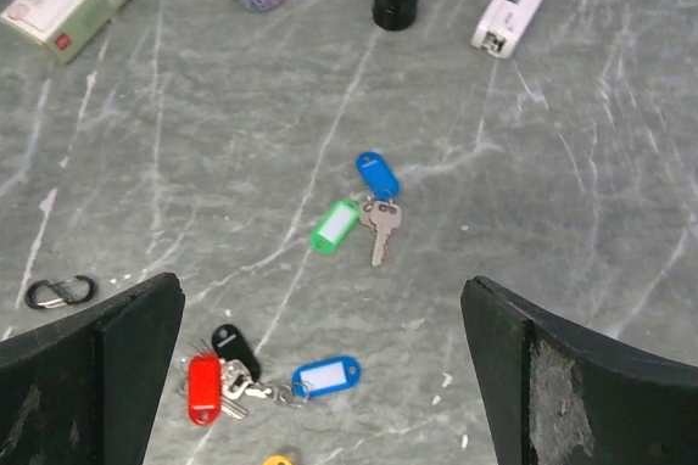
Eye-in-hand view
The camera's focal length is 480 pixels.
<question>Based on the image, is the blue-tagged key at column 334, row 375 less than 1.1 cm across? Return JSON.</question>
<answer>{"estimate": false}</answer>
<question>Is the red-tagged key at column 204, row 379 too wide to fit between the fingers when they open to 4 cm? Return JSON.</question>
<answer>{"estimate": false}</answer>
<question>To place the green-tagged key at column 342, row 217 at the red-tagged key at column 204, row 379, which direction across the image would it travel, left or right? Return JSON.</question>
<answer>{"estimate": "left"}</answer>
